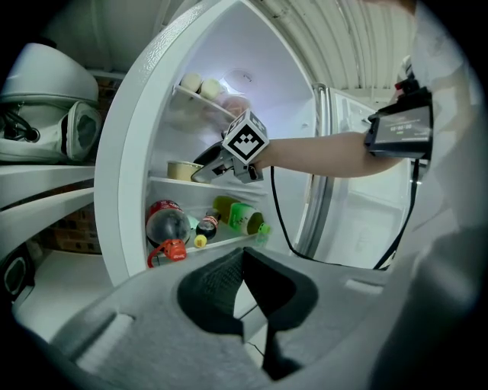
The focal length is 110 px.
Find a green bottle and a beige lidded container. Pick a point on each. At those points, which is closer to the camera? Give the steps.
Green bottle: pixel (242, 217), depth ≈ 41.7 cm
Beige lidded container: pixel (182, 169), depth ≈ 25.3 cm
Comparison: 25.3 < 41.7
Closer: beige lidded container
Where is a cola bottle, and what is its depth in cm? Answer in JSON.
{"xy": [164, 225], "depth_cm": 20.8}
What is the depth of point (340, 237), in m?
0.308
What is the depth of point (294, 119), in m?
0.399
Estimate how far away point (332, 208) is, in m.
0.314
